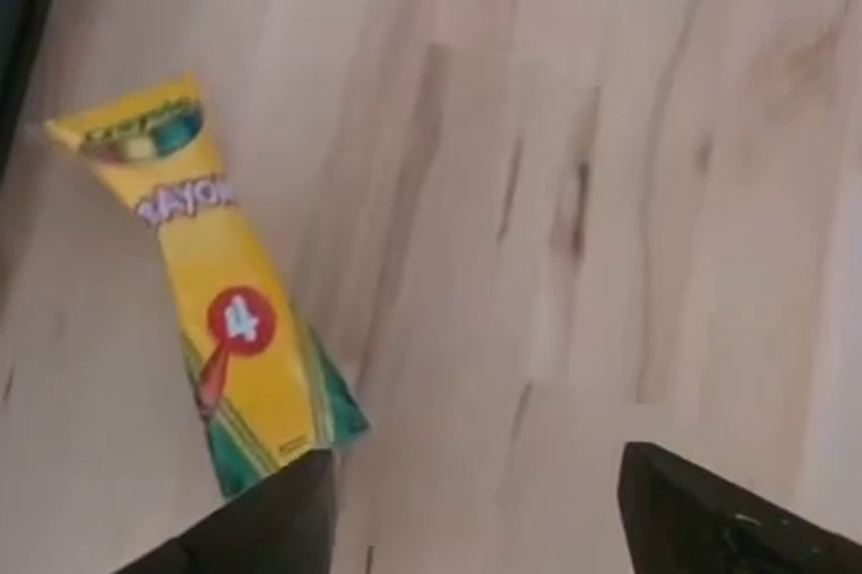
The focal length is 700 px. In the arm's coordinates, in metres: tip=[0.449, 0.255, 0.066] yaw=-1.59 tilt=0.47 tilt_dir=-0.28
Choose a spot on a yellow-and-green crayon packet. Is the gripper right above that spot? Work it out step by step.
Yellow-and-green crayon packet: pixel (276, 401)
Where the gripper would land: (424, 457)
Gap right in the image ≈ -0.037 m
Gap up in the image ≈ 0.013 m
Image right, in the arm's axes = (cos(yaw), sin(yaw)) = (cos(-1.59), sin(-1.59)) = (-0.019, -1.000)
Image up, in the arm's axes = (-sin(yaw), cos(yaw)) = (1.000, -0.019)
Move = gap right * image right + gap up * image up = -0.037 * (-0.019, -1.000) + 0.013 * (1.000, -0.019) = (0.014, 0.037) m
New position = tip + move = (0.449, 0.255) + (0.014, 0.037) = (0.463, 0.292) m
Length of the move = sqrt(0.014^2 + 0.037^2) = 0.040 m
Lined up (within 0.02 m)? 0.040 >= 0.02, so no
